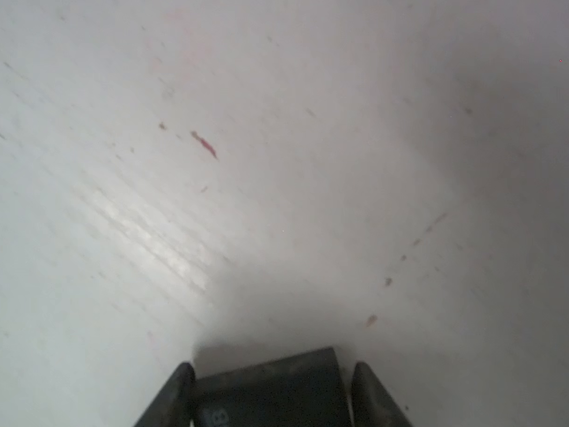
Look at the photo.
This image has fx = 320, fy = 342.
1. fingers to the eraser @ x=273, y=414 how far
In centimeters, please.
1.2 cm
